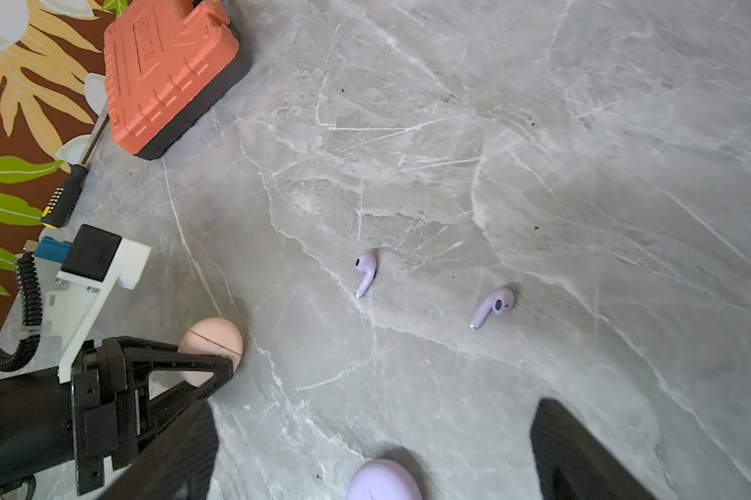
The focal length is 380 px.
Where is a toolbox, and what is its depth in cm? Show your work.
Location: (173, 53)
Edge pixels: (108, 114), (221, 3)
Size in pixels = sqrt((221 - 108)^2 + (114 - 3)^2) = 158 px
True size: about 19.4 cm
Distance from the camera = focal length * true size / size in pixels = 380 * 19.4 / 158 = 46.7 cm
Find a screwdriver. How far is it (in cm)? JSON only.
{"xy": [63, 202], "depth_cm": 55.4}
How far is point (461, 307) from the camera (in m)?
0.258
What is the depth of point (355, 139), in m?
0.355
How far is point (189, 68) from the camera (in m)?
0.439
